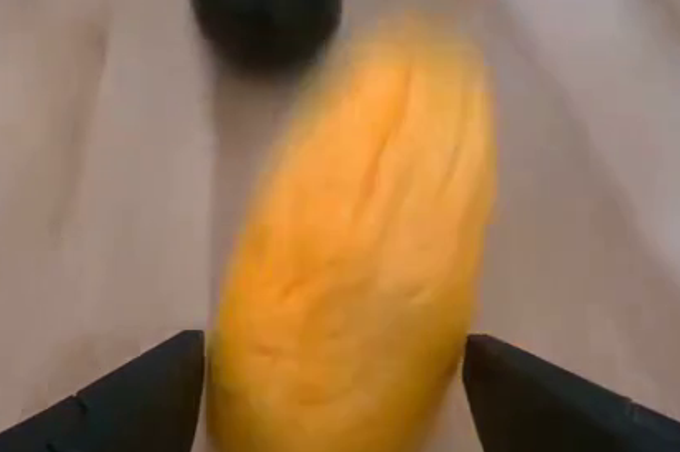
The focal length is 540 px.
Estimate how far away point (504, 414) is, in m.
0.089
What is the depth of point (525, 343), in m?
0.150
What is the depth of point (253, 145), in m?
0.195
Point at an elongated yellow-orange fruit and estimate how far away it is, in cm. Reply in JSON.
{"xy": [349, 292], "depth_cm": 10.1}
